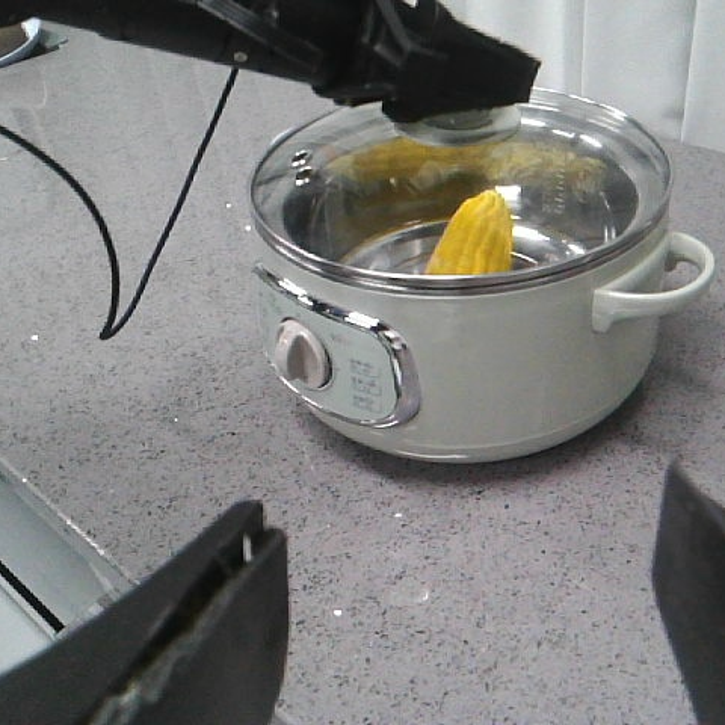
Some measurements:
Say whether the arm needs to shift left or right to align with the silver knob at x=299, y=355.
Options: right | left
left
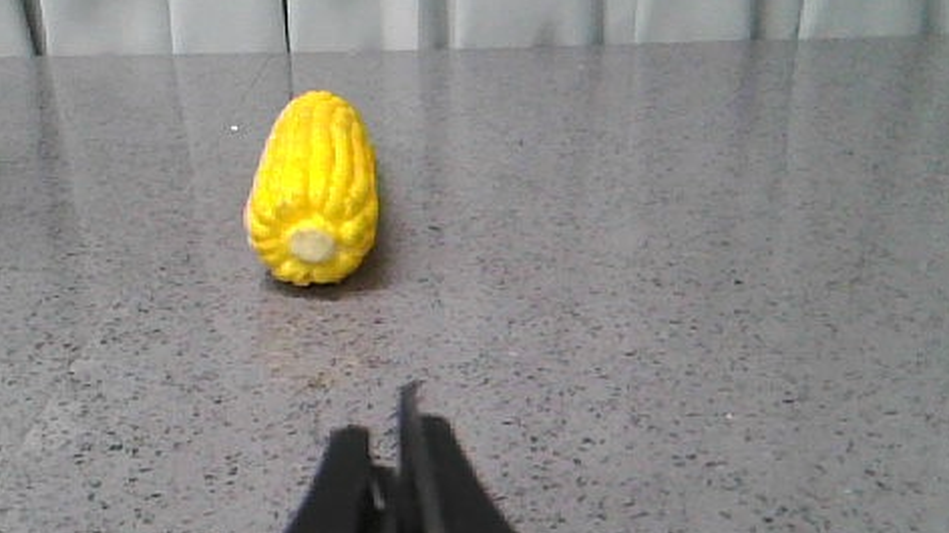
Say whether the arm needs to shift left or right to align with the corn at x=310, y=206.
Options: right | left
left
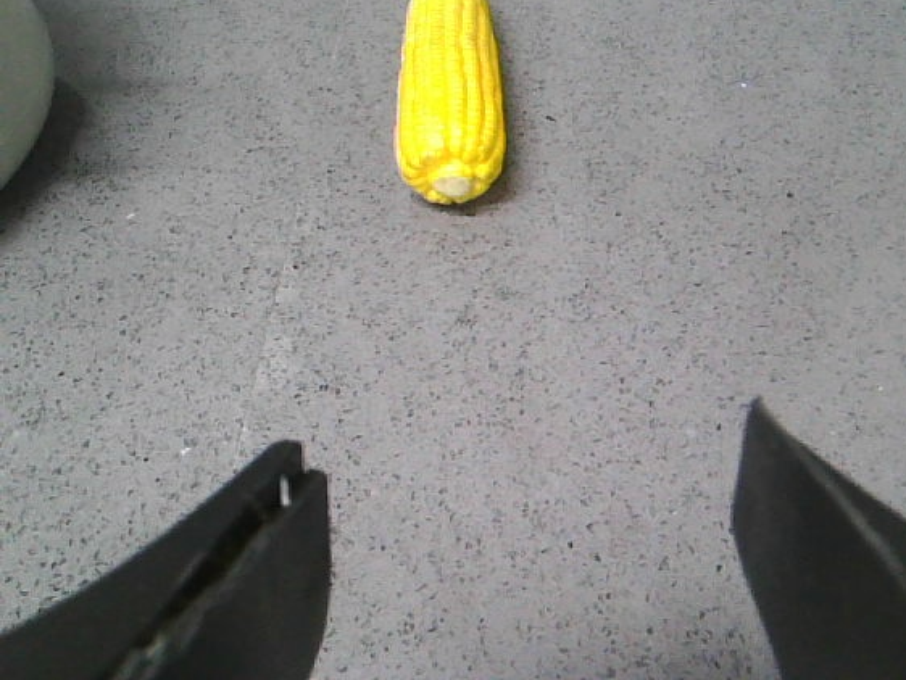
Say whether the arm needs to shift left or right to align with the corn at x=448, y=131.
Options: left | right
left
